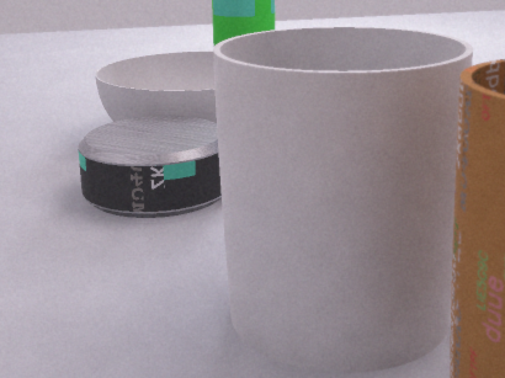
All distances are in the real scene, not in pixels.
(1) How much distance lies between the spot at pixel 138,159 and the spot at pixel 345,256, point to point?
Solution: around 0.171 metres
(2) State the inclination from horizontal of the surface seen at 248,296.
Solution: around 88 degrees
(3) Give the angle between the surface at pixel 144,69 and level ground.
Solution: around 81 degrees
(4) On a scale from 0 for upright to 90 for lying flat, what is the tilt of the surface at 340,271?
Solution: around 2 degrees
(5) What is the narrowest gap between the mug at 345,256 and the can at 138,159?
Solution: around 0.045 metres
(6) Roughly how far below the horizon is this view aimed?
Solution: around 20 degrees
